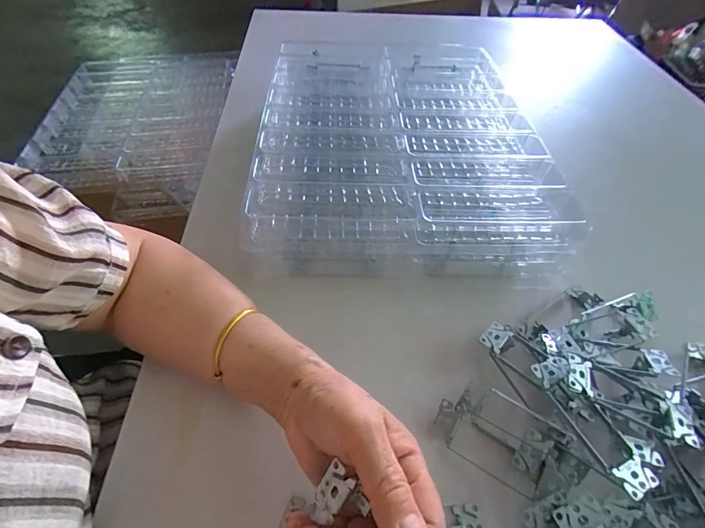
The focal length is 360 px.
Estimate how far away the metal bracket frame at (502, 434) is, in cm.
29.8
